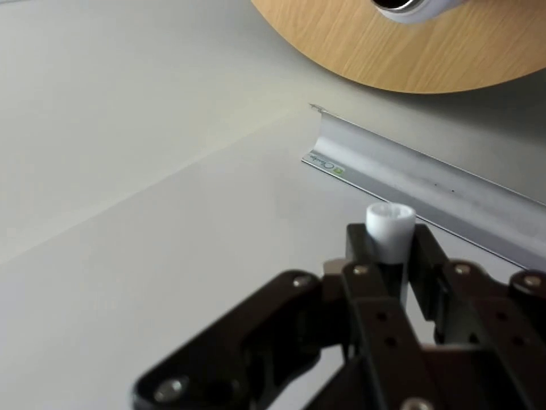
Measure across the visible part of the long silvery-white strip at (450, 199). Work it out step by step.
True span ≈ 6.2 cm
Edges: (439, 227), (463, 170)
Apparent span = √((463 - 439)² + (227 - 170)²) = 62 px
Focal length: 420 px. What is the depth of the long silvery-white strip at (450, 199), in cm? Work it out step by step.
Distance from the camera = focal length · true span / apparent span = 420 · 6.2 / 62 = 42.0 cm
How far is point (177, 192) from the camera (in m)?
0.421
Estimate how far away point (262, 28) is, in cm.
87.6
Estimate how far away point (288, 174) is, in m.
0.467
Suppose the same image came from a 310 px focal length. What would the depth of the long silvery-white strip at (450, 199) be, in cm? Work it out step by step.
Distance from the camera = focal length · true span / apparent span = 310 · 6.2 / 62 = 31.0 cm
